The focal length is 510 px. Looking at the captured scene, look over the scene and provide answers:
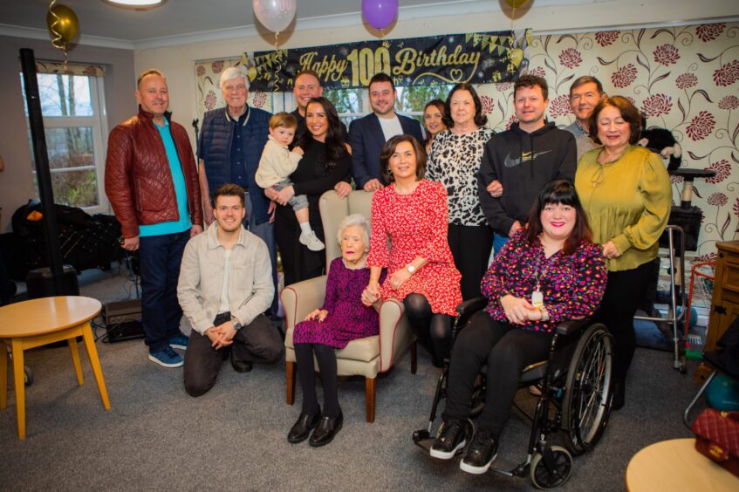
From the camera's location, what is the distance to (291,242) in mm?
3293

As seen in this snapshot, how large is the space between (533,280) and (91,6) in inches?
170

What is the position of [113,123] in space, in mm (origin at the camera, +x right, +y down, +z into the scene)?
(-2986, -1432, 6004)

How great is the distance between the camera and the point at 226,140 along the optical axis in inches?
133

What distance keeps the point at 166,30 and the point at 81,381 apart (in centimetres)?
387

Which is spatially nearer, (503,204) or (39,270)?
(503,204)

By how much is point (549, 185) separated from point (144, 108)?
2.37 metres

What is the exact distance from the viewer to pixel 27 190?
17.4 ft

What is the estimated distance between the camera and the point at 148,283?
10.5 ft

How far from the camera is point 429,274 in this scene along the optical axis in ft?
8.64

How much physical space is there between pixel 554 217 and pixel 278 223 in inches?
70.1

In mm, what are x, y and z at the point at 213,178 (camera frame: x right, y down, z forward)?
(-1046, -453, 3443)

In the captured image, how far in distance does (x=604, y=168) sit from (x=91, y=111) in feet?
18.8

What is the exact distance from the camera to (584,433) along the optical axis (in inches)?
91.7

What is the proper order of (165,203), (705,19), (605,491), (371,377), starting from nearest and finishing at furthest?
(605,491)
(371,377)
(165,203)
(705,19)

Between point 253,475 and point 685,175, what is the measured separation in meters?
3.39

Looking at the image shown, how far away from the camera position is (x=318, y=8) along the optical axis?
4457mm

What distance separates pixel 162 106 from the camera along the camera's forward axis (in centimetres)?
311

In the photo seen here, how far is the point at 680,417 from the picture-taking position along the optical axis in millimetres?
2566

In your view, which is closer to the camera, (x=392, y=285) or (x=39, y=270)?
(x=392, y=285)

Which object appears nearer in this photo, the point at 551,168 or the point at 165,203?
the point at 551,168

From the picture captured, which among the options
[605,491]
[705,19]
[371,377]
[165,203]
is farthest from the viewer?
[705,19]

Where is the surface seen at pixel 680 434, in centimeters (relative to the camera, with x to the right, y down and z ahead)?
(146, 89, 242)
